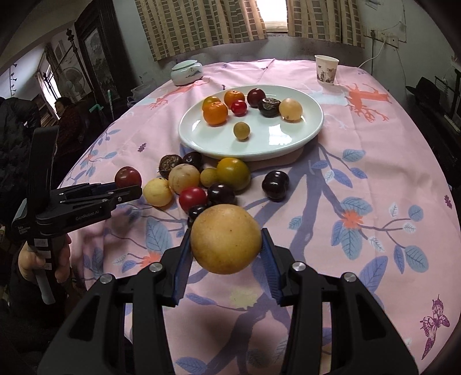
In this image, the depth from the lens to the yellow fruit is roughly 10 cm.
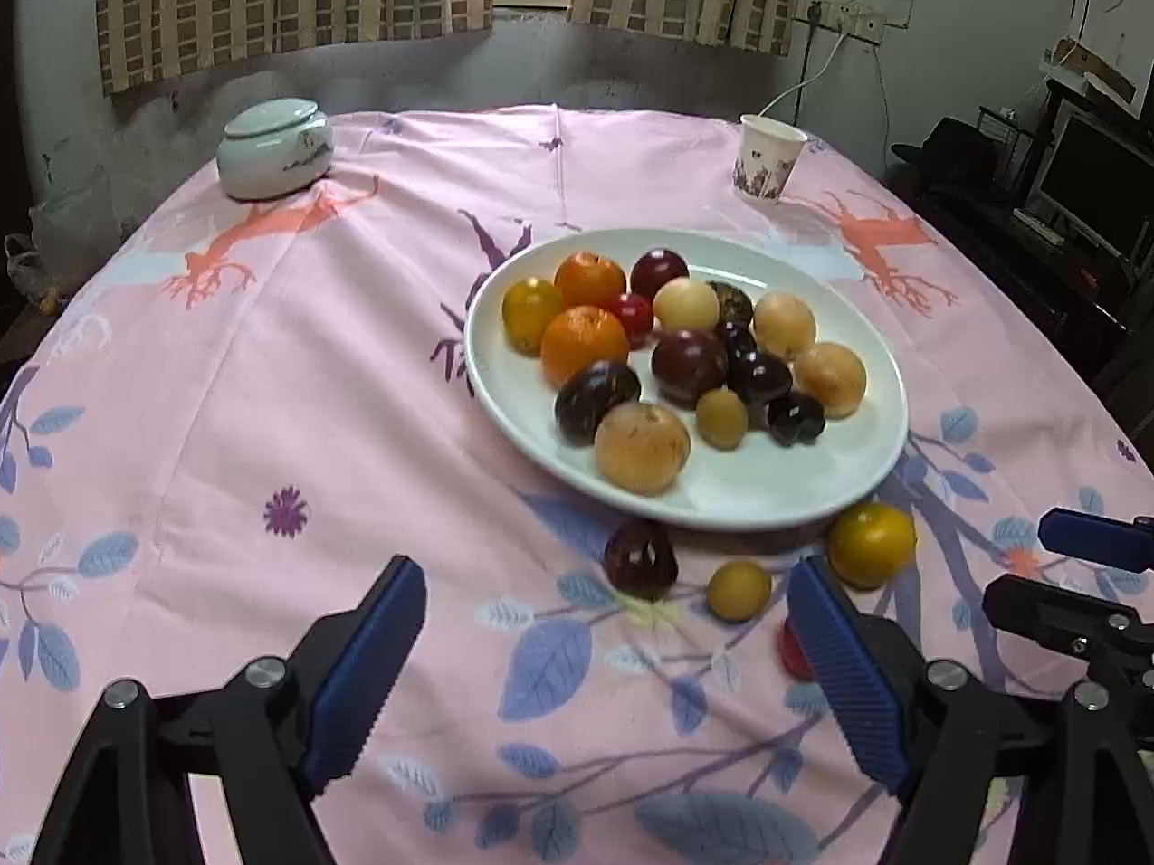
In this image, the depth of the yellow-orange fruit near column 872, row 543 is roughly 22 cm.
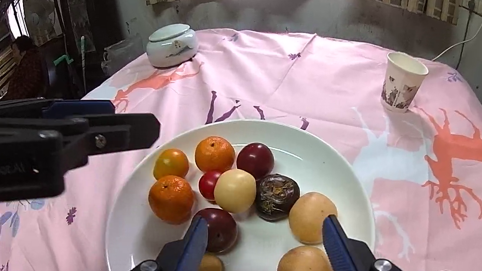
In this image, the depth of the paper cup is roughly 30 cm.
